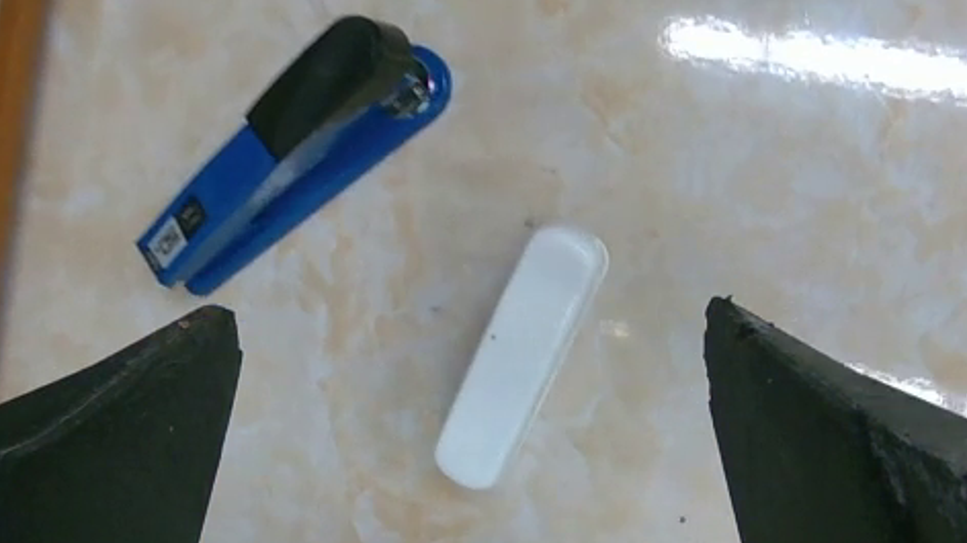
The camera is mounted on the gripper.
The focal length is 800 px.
Question: How much does the blue stapler at x=361, y=89 measure along its longest side? Measure in centimetres. No need to be exact. Just the number.
Answer: 14

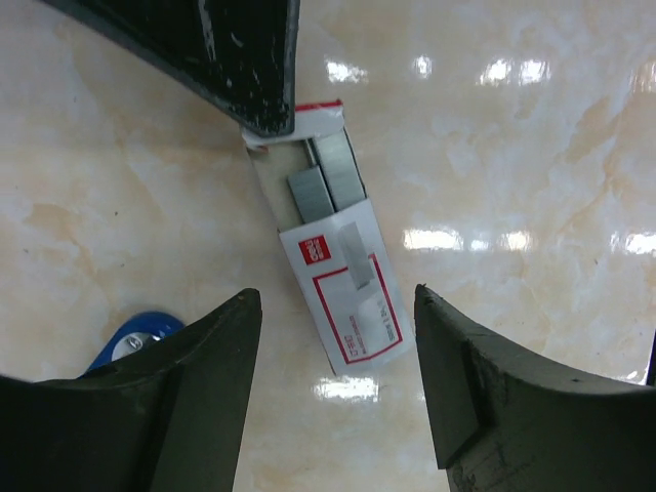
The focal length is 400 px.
Question: How much does the grey staple strip at x=313, y=202 measure along its longest side? Measure in centimetres. No need to be exact. Just the number.
Answer: 2

